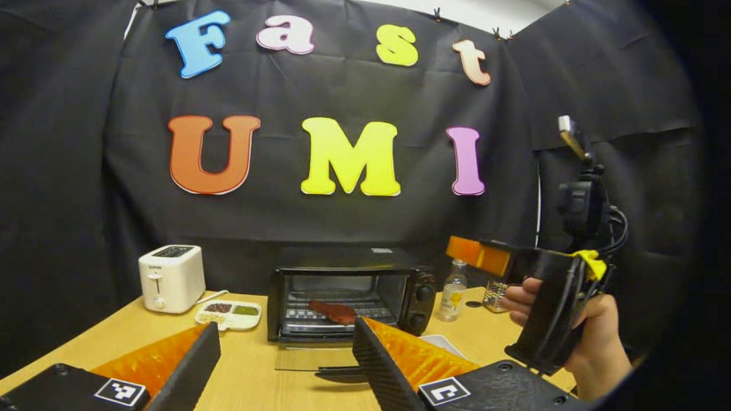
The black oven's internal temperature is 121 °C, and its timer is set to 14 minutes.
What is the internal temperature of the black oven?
The black oven's internal temperature is 121 °C.
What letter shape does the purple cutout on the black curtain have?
The purple cutout is shaped like a capital letter I.
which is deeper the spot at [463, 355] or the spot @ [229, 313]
the spot @ [229, 313]
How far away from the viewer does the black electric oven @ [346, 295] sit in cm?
69.3 cm
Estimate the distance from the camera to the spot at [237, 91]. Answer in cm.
80.1 cm
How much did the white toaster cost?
Can't tell from the photo.
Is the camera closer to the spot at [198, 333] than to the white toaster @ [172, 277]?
yes
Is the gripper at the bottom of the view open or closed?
It is open.
